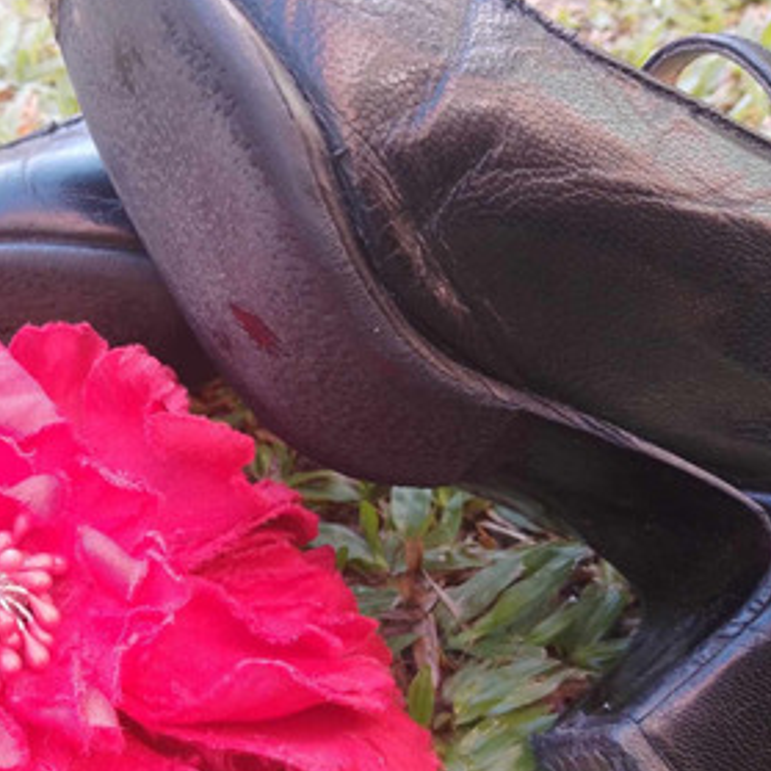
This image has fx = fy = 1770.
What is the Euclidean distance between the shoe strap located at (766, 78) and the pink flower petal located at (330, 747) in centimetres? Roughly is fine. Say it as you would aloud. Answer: Seventeen centimetres
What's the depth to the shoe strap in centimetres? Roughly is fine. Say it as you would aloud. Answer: Thirty-six centimetres
